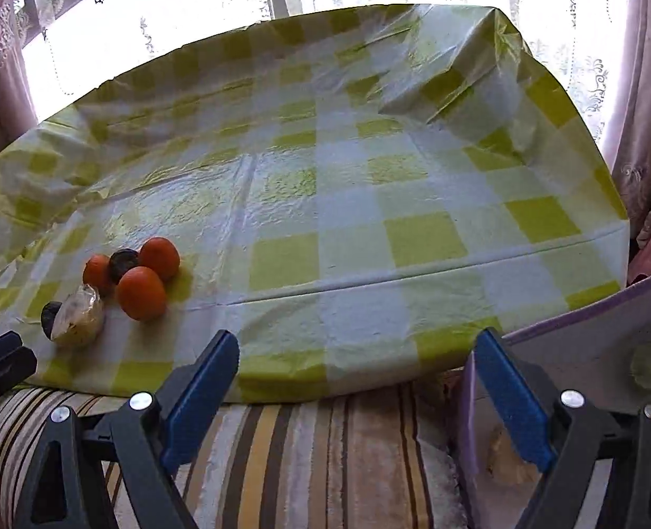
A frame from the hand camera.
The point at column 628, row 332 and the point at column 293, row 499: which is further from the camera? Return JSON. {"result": "point at column 628, row 332"}
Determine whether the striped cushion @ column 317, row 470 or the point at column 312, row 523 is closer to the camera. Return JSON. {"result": "point at column 312, row 523"}
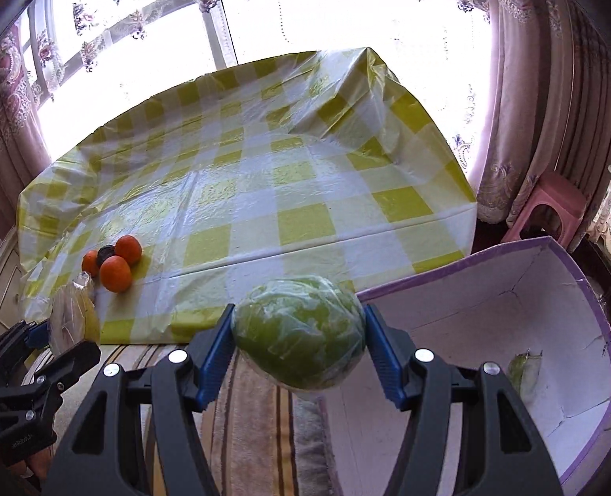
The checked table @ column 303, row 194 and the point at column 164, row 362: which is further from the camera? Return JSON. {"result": "checked table @ column 303, row 194"}
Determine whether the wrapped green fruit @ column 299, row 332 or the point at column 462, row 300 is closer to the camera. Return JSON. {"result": "wrapped green fruit @ column 299, row 332"}
